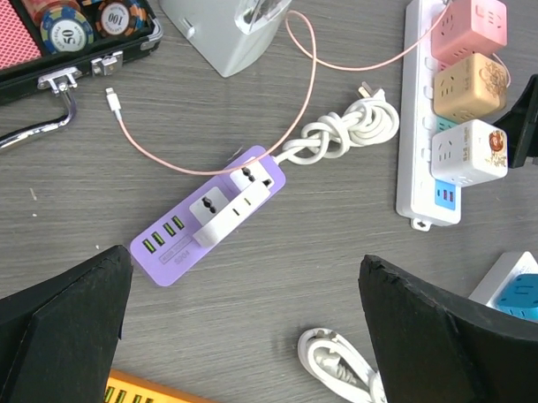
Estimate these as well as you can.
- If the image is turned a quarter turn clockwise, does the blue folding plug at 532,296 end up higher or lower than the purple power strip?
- Lower.
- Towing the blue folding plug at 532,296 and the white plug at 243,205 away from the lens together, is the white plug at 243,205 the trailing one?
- Yes.
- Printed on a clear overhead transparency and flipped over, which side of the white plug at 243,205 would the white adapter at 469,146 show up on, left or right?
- Left.
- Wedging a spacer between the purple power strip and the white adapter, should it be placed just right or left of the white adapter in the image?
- Left.
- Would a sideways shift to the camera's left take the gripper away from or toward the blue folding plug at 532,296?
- Away from.
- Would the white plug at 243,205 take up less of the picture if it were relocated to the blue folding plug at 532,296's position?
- Yes.
